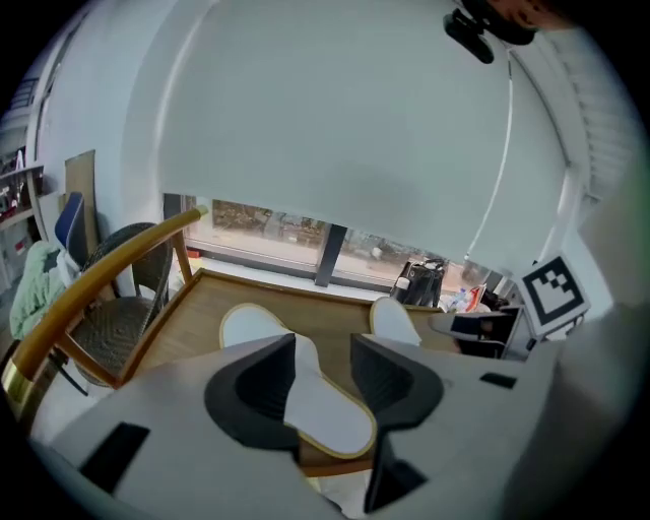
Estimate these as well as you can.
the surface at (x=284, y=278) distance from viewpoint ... 0.82 m.
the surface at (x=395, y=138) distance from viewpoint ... 0.48 m.
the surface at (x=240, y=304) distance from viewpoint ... 0.26 m.
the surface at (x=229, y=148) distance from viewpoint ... 0.46 m.
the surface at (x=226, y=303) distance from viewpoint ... 0.25 m.
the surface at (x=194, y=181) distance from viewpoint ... 0.50 m.
